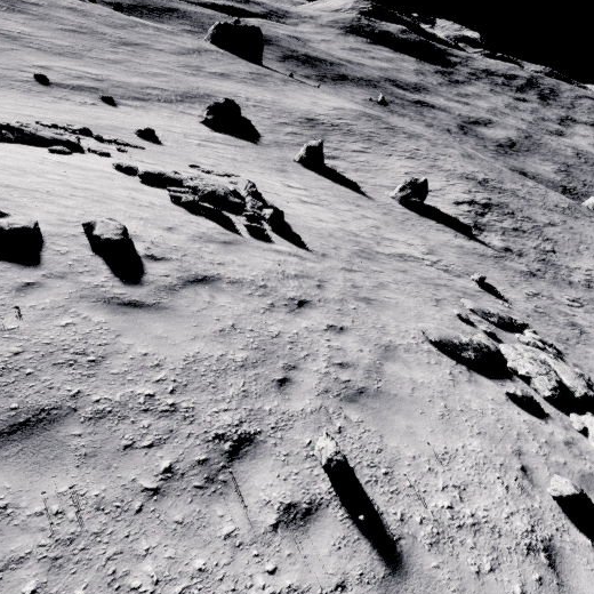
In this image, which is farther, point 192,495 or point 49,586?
point 192,495

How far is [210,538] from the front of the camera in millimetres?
3581

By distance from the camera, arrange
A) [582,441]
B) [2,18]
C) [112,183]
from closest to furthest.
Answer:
[582,441] < [112,183] < [2,18]

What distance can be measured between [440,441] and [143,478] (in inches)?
168

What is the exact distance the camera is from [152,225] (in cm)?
945

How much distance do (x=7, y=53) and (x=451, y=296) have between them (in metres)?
51.2

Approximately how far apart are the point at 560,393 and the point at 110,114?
115 feet

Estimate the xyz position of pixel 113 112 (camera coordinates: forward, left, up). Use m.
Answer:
(31.42, 15.01, 15.26)

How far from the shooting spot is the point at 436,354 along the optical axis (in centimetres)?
827

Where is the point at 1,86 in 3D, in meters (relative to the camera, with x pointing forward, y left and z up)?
(31.03, 23.44, 16.85)

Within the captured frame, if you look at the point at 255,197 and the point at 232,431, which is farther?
the point at 255,197

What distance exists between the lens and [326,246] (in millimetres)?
13226

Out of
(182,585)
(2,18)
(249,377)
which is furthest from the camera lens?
(2,18)

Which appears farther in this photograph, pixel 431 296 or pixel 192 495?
pixel 431 296

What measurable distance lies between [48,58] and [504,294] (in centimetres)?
5181

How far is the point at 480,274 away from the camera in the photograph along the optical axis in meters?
16.5

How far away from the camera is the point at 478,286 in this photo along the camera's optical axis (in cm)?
1653

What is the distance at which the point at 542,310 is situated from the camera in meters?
16.8

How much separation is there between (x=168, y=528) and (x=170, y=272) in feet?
16.5

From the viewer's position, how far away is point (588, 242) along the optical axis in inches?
1282

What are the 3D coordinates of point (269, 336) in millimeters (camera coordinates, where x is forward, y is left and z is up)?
(6671, 483, -711)

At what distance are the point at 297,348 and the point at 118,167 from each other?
1122cm

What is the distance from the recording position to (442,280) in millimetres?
15010
